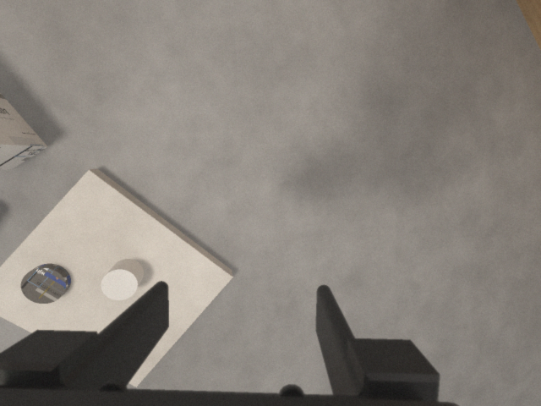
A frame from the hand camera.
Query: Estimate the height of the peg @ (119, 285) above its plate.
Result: 1.2 in
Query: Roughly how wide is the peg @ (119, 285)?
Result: 1.4 in
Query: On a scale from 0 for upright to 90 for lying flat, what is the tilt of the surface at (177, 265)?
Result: 90°
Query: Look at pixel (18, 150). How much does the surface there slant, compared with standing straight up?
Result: 0°
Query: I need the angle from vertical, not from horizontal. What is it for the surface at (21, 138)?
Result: 0°
